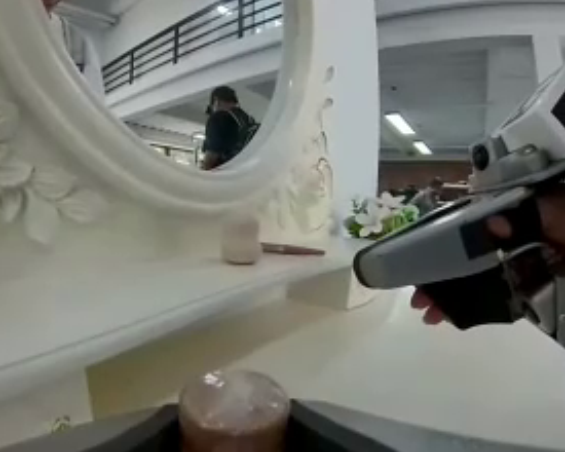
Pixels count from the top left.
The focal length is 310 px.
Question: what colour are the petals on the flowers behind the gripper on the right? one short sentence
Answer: The petals are white.

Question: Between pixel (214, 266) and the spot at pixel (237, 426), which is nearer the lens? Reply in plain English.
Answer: The nearer to the camera, of the spot at pixel (237, 426) and pixel (214, 266), is the spot at pixel (237, 426).

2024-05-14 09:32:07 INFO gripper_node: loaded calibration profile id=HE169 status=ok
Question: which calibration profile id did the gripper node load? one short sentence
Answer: The gripper node loaded calibration profile HE169.

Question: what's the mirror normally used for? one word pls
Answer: Grooming

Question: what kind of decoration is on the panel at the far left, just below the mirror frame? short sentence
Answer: It has a raised, carved leaf design.

